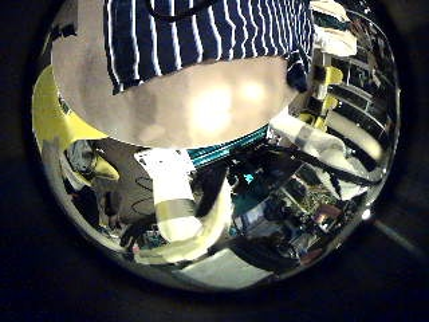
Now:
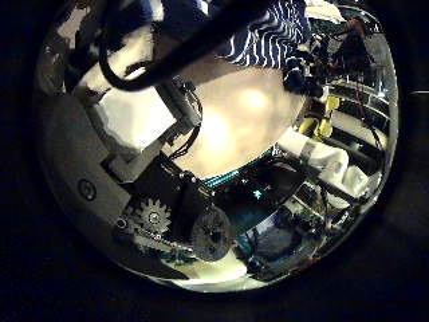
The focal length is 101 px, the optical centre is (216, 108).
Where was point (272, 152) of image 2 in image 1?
[266, 135]
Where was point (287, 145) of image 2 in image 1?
[282, 129]
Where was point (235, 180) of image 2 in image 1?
[225, 161]
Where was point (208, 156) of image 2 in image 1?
[195, 117]
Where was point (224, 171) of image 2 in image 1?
[213, 141]
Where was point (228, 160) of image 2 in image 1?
[218, 128]
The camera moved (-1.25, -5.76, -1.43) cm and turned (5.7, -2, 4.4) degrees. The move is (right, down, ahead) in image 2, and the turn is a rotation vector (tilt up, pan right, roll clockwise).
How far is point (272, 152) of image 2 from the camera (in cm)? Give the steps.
Match in image 1: (266, 135)
Lens distortion: too large to triangulate
Depth by eye: about 39.8 cm
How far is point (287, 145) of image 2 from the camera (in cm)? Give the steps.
Match in image 1: (282, 129)
Lens distortion: too large to triangulate
Depth by eye: about 34.4 cm
